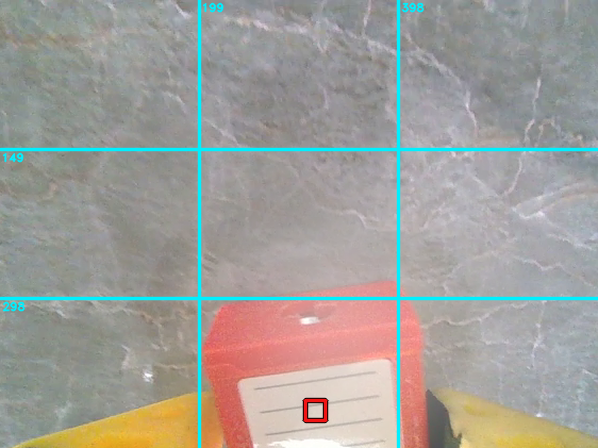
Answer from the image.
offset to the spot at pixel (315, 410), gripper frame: 0 millimetres left; 13 millimetres up; 13 millimetres back
